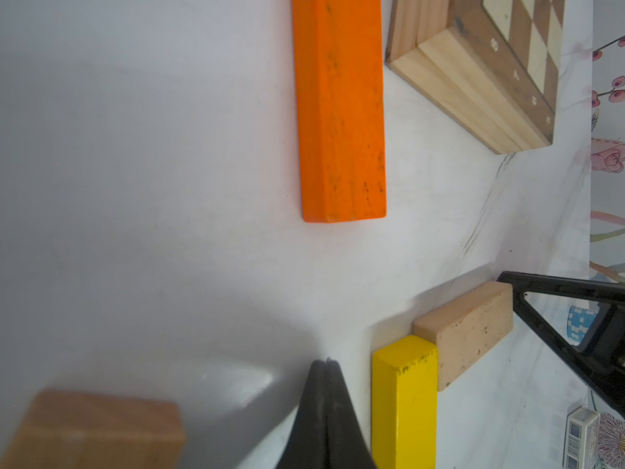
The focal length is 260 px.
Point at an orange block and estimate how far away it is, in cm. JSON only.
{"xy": [334, 26], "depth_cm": 7.8}
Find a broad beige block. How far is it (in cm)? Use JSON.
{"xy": [79, 430], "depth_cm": 4.9}
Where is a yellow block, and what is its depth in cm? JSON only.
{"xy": [405, 364], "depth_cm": 10.6}
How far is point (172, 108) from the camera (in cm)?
6.7
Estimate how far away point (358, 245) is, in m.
0.11
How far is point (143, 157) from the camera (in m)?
0.06
